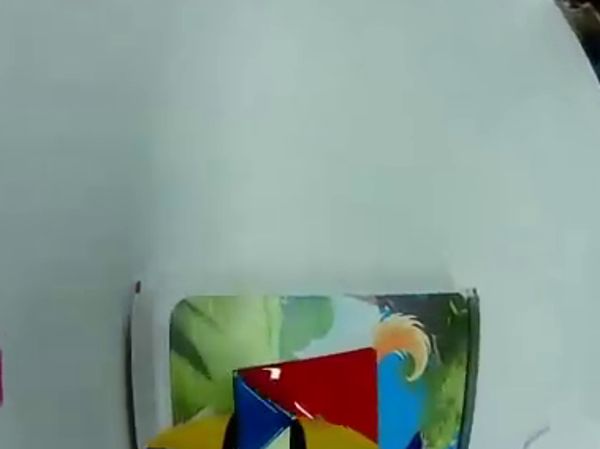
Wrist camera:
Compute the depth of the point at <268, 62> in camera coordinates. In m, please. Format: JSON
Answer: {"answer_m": 0.173}
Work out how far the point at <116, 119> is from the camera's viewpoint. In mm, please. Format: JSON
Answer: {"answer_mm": 139}
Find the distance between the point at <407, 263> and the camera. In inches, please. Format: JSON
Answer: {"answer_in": 7.0}
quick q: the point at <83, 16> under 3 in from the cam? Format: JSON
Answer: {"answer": false}
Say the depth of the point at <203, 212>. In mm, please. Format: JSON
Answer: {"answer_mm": 145}
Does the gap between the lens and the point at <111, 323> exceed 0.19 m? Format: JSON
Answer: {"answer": false}
